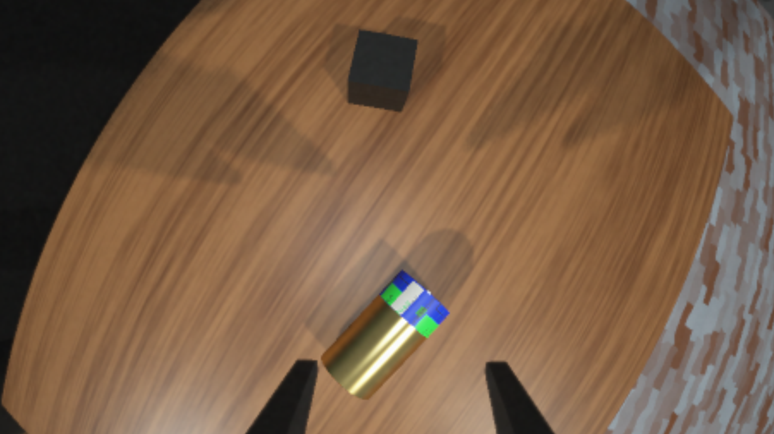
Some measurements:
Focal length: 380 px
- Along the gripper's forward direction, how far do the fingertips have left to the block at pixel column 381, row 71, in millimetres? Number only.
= 111
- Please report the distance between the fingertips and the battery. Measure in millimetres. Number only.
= 70
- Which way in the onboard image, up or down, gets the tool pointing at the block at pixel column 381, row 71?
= up
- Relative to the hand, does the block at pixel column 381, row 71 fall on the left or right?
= left
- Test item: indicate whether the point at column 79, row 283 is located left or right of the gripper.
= left
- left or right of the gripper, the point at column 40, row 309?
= left
